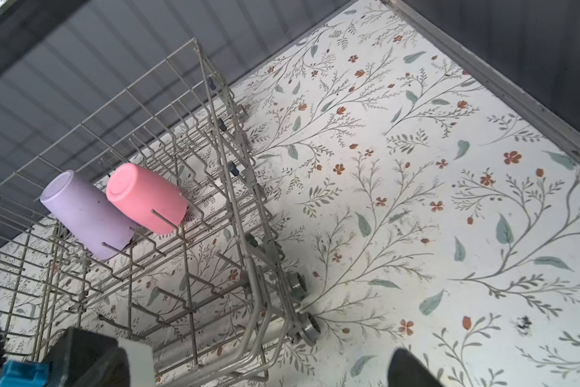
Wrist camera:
Prompt: Would the lilac cup near column 72, row 199 be cut away before the middle if you cropped the photo bit by bit from its right side?
(A) yes
(B) no
Response: B

Prompt: If someone looks at this photo as it is, which side, right or left, should they search for the pink cup near column 139, row 192?
(A) right
(B) left
Response: B

